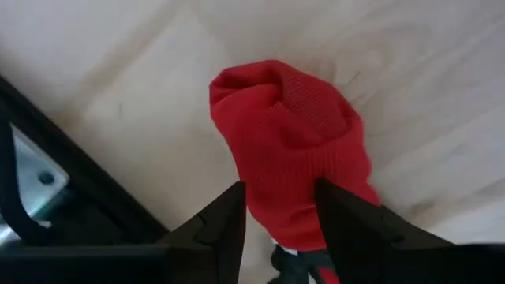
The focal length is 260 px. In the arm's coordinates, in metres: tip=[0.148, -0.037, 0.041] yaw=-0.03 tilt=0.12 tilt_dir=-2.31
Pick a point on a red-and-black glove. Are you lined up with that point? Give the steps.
Red-and-black glove: at (292, 150)
Going straight down, the gripper lands at: (278, 189)
Offset right in the picture ≈ 0.005 m
Offset up in the picture ≈ 0.017 m
Picture right, in the arm's axes = (cos(yaw), sin(yaw)) = (cos(-0.03), sin(-0.03)) = (1.000, -0.030)
Picture up, in the arm's axes = (-sin(yaw), cos(yaw)) = (0.030, 1.000)
Move = offset right × picture right + offset up × picture up = 0.005 × (1.000, -0.030) + 0.017 × (0.030, 1.000) = (0.006, 0.017) m
New position = tip + move = (0.148, -0.037) + (0.006, 0.017) = (0.154, -0.020) m
Distance to move = √(0.006² + 0.017²) = 0.018 m
Lined up (within 0.02 m)? 0.018 < 0.02, so yes
